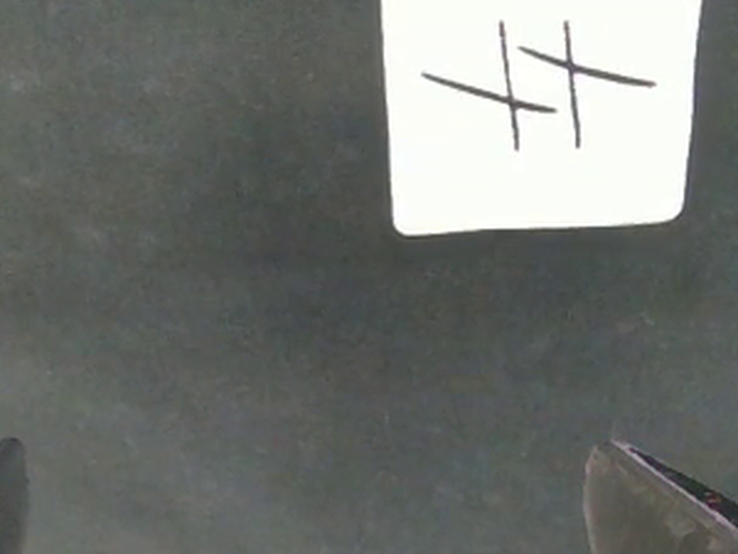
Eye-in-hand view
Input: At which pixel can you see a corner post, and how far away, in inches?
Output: Not in this picture.
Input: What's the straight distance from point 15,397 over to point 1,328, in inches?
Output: 0.6
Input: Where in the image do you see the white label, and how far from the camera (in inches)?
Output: 544,75, 6.5 in
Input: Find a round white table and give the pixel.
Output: No round white table in this image.
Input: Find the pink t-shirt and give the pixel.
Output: Not in this picture.
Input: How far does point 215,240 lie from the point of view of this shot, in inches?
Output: 7.1
